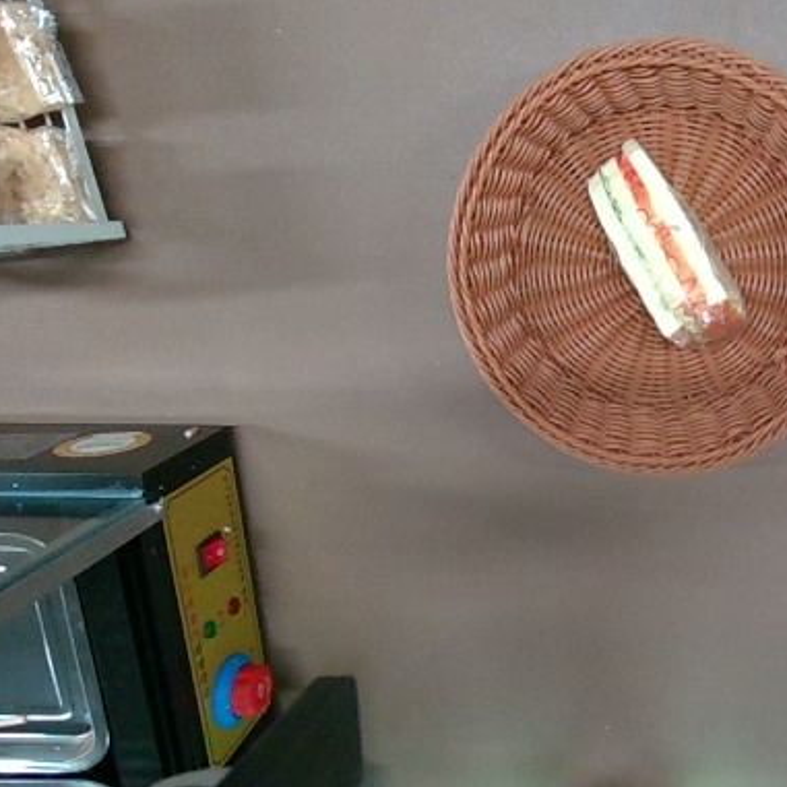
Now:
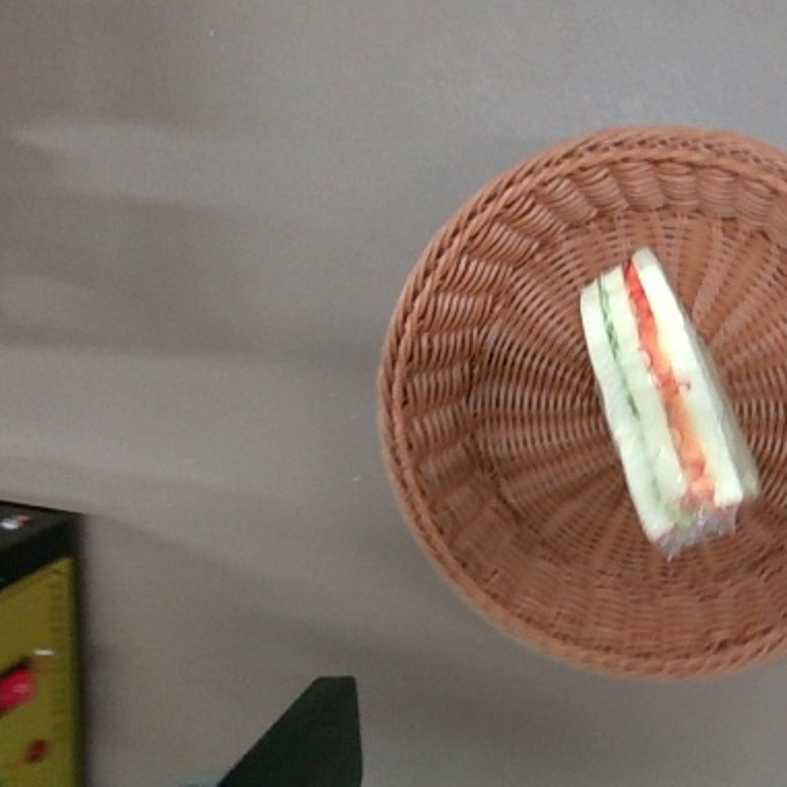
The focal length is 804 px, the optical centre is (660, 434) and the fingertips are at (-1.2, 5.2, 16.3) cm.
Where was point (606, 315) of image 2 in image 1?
[609, 193]
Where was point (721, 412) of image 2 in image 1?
[706, 247]
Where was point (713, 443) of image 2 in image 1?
[701, 263]
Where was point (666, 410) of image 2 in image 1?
[663, 247]
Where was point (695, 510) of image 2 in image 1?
[694, 310]
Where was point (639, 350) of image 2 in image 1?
[637, 211]
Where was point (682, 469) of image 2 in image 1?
[681, 285]
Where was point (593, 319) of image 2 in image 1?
[600, 198]
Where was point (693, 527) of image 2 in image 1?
[695, 323]
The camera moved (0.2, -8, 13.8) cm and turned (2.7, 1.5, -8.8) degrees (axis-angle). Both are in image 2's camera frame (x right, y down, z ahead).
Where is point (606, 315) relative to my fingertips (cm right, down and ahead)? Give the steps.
In image 1: (609, 193)
Lens distortion: small
Corrected for the turn = (609, 193) rotated by (-2.7, -1.5, 8.8) degrees = (623, 227)
Shift in y = 227 − 315 = -88 px
Pixels from centre = 227 − 434 = -207 px
Depth = (focal length × move down − pixels from centre × move ahead) ÷ shift = (804 × (-8) − (-207) × 13.8) ÷ (-88) = (-6432 − (-2856.6)) ÷ (-88) = -3575.4 ÷ (-88) = 40.6 cm
Right of the camera = (x − centre x) × depth ÷ focal length = (606 − 660) × 40.6 ÷ 804 = -2.7 cm
Down from the camera = (y − centre y) × depth ÷ focal length = (315 − 434) × 40.6 ÷ 804 = -6.0 cm
Offset = (right, down, depth) − fingertips = (-2.7, -6.0, 40.6) − (-1.2, 5.2, 16.3) = (-1.5, -11.2, 24.3) cm
Between the fingers? no
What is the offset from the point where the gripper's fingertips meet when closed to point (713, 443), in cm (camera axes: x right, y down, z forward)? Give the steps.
In image 1: (701, 263)
Lens distortion: small
Corrected for the turn = (701, 263) rotated by (-2.7, -1.5, 8.8) degrees = (702, 309)
Shift in y = 309 − 443 = -134 px
Pixels from centre = 309 − 434 = -125 px
Depth = (focal length × move down − pixels from centre × move ahead) ÷ shift = (804 × (-8) − (-125) × 13.8) ÷ (-134) = (-6432 − (-1725)) ÷ (-134) = -4707 ÷ (-134) = 35.1 cm
Right of the camera = (x − centre x) × depth ÷ focal length = (713 − 660) × 35.1 ÷ 804 = 2.3 cm
Down from the camera = (y − centre y) × depth ÷ focal length = (443 − 434) × 35.1 ÷ 804 = 0.4 cm
Offset = (right, down, depth) − fingertips = (2.3, 0.4, 35.1) − (-1.2, 5.2, 16.3) = (3.5, -4.8, 18.8) cm
Between the fingers? no
